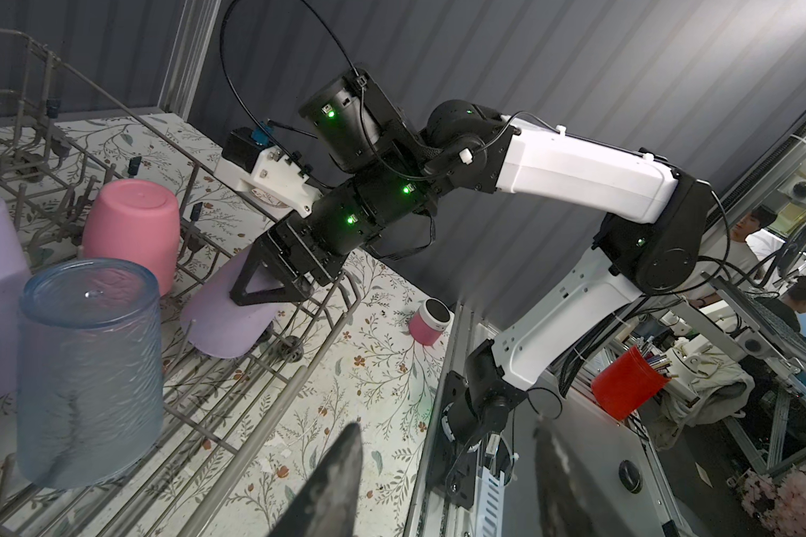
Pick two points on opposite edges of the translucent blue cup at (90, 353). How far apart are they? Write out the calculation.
True size ≈ 15.6 cm
Endpoints: (89, 484), (91, 258)
Size in the image = sqrt((91 - 89)^2 + (484 - 258)^2) = 226 px
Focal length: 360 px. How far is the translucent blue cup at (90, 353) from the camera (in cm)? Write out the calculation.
Distance = focal length * true size / size in the image = 360 * 15.6 / 226 = 24.8 cm
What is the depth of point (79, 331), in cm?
21.1
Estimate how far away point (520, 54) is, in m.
0.637
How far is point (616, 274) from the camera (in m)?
0.420
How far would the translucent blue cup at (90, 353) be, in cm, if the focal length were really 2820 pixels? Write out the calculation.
Distance = focal length * true size / size in the image = 2820 * 15.6 / 226 = 194.7 cm
